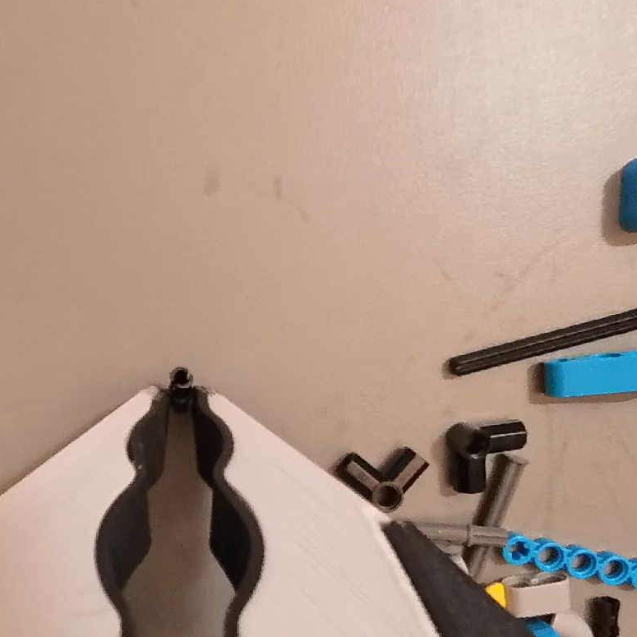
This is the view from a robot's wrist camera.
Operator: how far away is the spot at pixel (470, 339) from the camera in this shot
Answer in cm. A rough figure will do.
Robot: Maybe 16 centimeters.
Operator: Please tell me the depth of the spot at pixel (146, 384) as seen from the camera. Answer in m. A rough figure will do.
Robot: 0.15 meters or so.
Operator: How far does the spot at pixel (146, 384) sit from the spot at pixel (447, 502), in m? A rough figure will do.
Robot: Straight line: 0.08 meters.
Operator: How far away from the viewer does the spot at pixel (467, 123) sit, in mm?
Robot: Close to 163 millimeters.
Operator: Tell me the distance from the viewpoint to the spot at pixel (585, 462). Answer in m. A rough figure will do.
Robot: Close to 0.17 meters.
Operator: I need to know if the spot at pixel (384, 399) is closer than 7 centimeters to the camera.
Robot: No
